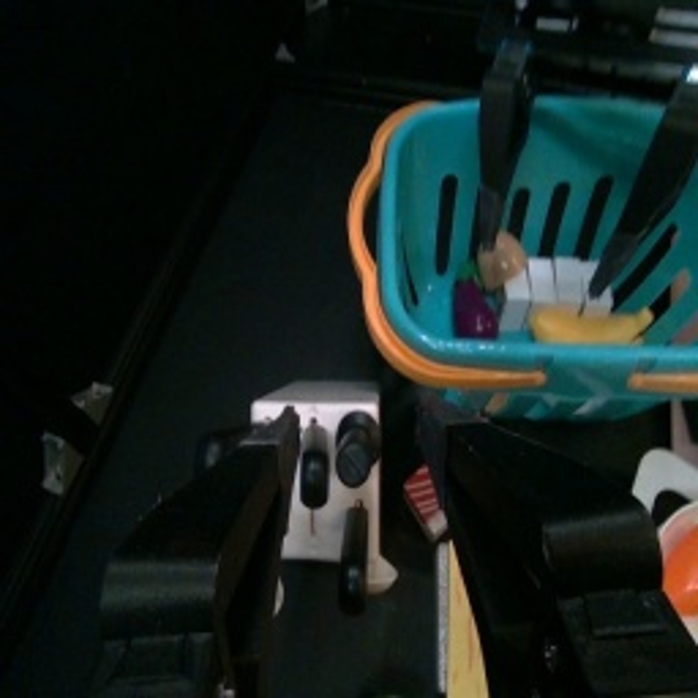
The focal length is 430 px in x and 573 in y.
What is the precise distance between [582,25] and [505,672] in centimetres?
27.7

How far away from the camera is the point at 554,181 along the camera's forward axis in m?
0.364

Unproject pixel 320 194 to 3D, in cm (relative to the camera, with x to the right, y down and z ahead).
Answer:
(-2.4, -13.5, 48.7)

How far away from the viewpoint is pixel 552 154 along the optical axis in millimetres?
352

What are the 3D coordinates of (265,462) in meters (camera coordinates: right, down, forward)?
(-0.019, 0.020, 0.106)

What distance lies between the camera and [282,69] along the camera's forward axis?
568 millimetres

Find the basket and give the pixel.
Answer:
(410, 260)

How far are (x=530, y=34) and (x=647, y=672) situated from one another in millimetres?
280

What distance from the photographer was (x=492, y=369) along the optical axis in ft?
0.813

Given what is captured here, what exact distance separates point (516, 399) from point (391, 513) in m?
0.117

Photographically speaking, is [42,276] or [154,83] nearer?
[42,276]

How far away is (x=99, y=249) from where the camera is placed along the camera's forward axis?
35.6 cm

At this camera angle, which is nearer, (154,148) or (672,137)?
(672,137)

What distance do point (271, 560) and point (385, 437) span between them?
0.257 metres

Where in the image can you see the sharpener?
[325, 459]

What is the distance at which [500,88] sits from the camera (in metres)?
0.253

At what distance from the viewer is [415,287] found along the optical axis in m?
0.406

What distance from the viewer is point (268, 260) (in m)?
0.451
